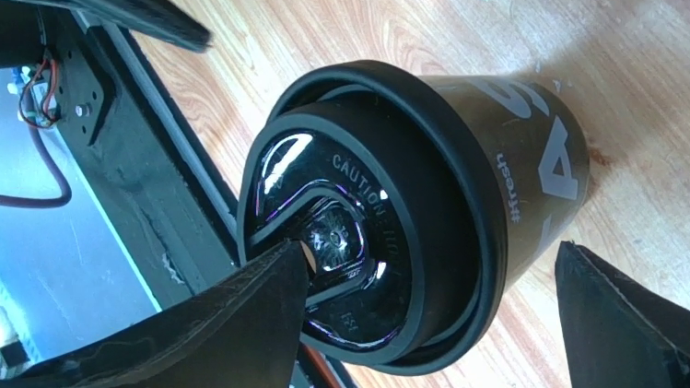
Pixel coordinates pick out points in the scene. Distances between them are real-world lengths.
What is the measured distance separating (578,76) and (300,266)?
127 millimetres

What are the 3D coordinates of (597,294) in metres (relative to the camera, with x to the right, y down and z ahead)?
(0.046, 0.018, 0.103)

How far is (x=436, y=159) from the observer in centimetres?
14.0

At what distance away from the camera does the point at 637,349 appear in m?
0.082

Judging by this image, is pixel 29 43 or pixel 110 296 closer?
pixel 29 43

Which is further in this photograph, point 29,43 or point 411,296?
point 29,43

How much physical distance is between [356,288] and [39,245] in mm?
597

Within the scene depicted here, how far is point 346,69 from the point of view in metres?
0.153

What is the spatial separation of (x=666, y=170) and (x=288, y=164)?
0.421 ft

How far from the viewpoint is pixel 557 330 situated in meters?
0.240

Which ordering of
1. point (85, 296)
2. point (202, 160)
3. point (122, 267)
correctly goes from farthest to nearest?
point (85, 296) → point (122, 267) → point (202, 160)

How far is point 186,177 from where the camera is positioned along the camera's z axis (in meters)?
0.425

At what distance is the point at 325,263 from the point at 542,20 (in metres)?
0.124

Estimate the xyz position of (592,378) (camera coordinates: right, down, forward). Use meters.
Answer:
(0.047, 0.035, 0.107)

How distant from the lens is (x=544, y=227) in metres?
0.172

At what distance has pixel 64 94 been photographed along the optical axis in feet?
1.648

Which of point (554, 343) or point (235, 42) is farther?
point (235, 42)

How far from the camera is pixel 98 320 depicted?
597 mm

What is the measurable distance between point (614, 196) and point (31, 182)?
1.909 feet

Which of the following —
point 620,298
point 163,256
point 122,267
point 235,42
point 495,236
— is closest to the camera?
point 620,298

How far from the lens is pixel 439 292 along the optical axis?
14.1 cm

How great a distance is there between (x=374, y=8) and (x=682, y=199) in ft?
0.502

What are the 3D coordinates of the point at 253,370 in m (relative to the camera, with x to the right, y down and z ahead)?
(-0.016, 0.031, 0.110)
